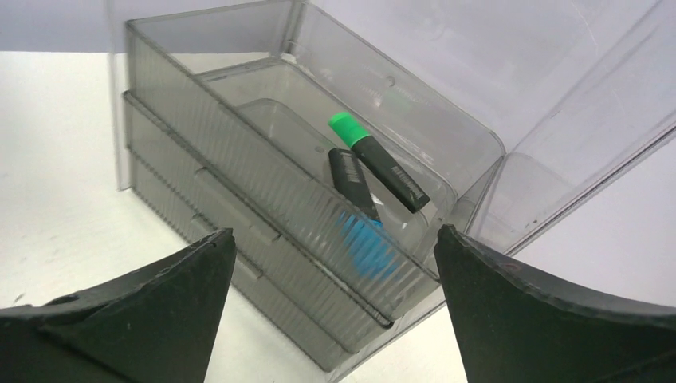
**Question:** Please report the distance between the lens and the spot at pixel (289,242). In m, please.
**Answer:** 0.221 m

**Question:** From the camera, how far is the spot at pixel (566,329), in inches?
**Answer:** 2.6 in

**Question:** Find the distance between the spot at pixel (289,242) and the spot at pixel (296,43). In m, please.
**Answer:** 0.217 m

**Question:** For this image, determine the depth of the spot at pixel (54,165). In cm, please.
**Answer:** 29.9 cm

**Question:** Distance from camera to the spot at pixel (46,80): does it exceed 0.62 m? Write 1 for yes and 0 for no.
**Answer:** 0

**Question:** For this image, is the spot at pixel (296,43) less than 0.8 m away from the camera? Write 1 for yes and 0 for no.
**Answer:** 1

